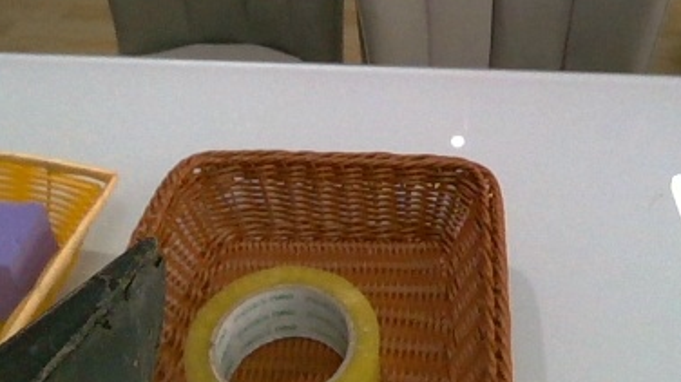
Straight-line range from the fingertips to the tape located at 283,372: 403 millimeters.
